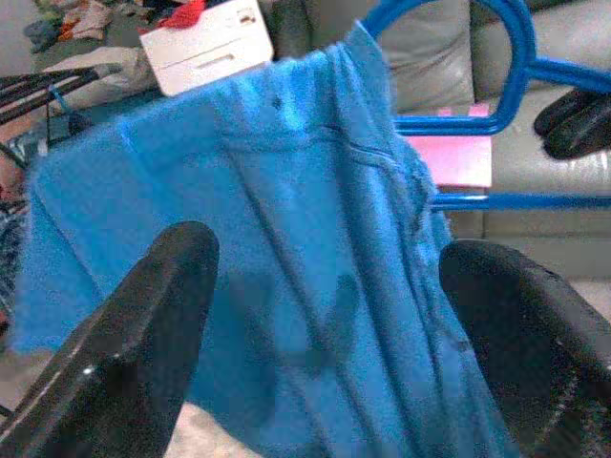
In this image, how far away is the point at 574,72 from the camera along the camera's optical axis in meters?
0.200

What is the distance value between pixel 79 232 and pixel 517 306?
22.4 cm

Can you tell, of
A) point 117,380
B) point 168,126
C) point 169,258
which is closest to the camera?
point 117,380

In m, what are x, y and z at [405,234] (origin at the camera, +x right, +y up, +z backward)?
(0.050, -0.004, -0.201)

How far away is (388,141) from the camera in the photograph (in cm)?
18.5

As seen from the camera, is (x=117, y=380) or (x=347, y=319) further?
(x=347, y=319)

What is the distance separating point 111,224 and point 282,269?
0.326 feet

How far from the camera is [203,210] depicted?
0.680 ft

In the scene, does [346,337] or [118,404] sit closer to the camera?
[118,404]

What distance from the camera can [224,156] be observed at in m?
0.191

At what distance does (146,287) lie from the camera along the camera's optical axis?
67 millimetres

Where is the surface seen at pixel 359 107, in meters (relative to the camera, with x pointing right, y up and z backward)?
(0.024, 0.057, -0.184)

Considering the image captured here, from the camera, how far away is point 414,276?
0.209m

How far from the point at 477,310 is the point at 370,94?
12.9 centimetres

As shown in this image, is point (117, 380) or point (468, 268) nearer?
point (117, 380)

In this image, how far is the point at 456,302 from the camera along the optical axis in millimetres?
99

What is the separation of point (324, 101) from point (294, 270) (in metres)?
0.087

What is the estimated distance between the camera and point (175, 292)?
0.070 meters

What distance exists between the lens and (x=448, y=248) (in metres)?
0.104

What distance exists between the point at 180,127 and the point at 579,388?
183 millimetres

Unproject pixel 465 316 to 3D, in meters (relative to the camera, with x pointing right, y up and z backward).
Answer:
(0.039, -0.022, -0.095)

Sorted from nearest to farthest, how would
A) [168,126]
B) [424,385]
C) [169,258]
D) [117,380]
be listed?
[117,380]
[169,258]
[168,126]
[424,385]

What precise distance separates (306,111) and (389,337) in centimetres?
13.6
